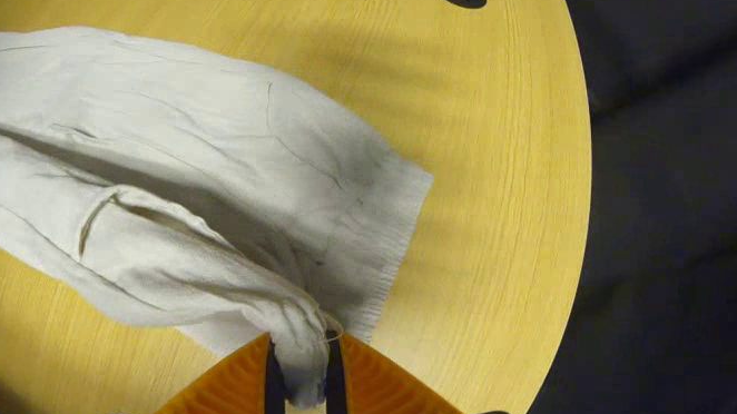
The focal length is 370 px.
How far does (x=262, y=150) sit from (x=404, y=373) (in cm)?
16.5

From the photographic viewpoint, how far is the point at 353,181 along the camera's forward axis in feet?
0.727

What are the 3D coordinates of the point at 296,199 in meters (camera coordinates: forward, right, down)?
(0.209, -0.042, -0.005)

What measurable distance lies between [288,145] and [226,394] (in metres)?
0.168

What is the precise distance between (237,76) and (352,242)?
0.492 feet

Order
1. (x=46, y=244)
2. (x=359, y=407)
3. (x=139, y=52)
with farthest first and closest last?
(x=139, y=52) > (x=46, y=244) > (x=359, y=407)

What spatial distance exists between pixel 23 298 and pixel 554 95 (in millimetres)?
489

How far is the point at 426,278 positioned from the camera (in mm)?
222

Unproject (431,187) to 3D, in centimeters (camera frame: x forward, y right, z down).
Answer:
(23.7, 4.3, -1.4)

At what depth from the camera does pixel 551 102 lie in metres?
0.282

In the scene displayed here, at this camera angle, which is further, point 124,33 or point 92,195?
point 124,33

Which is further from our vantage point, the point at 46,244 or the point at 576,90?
the point at 576,90

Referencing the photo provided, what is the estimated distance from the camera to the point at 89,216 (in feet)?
0.512

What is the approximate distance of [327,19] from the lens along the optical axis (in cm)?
27.1

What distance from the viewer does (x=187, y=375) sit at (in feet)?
0.591

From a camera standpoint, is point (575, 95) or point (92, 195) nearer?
point (92, 195)

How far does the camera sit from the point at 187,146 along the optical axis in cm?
20.5

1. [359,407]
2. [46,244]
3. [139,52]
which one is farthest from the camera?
[139,52]

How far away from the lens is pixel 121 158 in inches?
7.72

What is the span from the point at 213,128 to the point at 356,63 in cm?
12.6

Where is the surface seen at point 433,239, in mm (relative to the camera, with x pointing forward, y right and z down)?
(229, 43, 24)

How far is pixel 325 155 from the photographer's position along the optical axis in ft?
0.718

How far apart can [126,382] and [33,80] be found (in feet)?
1.016
